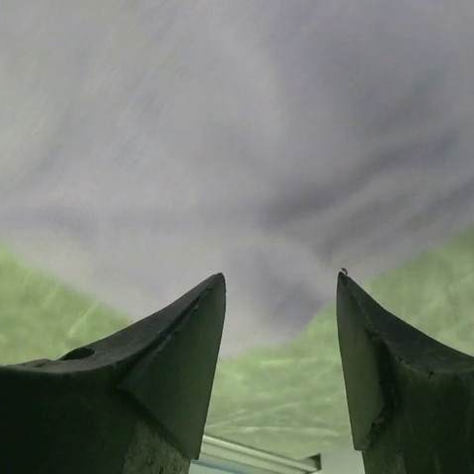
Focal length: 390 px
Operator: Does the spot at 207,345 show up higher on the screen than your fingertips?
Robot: No.
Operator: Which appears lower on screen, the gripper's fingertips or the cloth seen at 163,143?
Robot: In the image, the gripper's fingertips appear lower than the cloth seen at 163,143.
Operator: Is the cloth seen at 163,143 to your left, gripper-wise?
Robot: Yes
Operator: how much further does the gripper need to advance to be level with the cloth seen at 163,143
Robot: Around 0.047 m to go.
